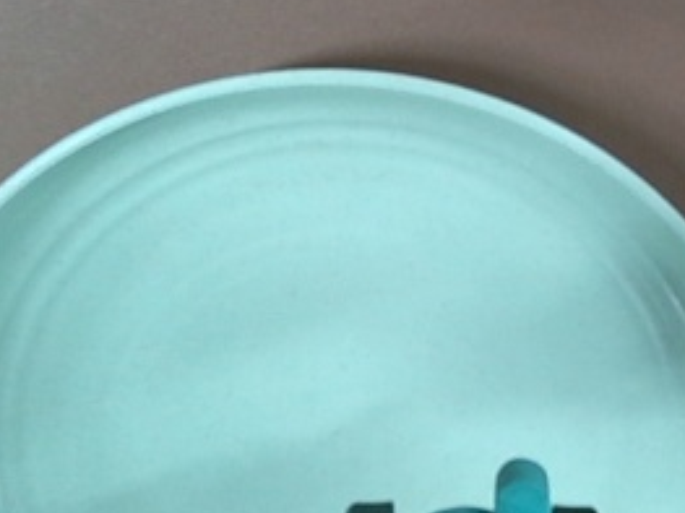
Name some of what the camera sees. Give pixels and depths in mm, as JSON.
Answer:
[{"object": "green plate", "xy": [227, 358], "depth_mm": 242}]

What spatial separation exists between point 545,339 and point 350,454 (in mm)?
55

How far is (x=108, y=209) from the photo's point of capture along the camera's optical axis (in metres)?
0.23

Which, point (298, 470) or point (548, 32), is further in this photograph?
point (298, 470)

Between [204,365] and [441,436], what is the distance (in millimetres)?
57

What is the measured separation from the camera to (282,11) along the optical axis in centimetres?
22.0

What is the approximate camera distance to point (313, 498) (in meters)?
0.25

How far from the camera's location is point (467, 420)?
24.1 cm

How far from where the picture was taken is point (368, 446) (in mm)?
246

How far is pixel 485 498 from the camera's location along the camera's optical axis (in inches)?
9.75

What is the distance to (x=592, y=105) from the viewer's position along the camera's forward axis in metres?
0.22

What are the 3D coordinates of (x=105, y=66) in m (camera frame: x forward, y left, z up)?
(0.229, 0.050, 0.041)

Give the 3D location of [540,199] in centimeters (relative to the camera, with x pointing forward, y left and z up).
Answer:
(21.5, -4.3, 1.2)

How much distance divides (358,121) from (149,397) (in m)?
0.08

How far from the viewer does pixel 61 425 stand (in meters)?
0.25

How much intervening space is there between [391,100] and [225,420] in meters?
0.09
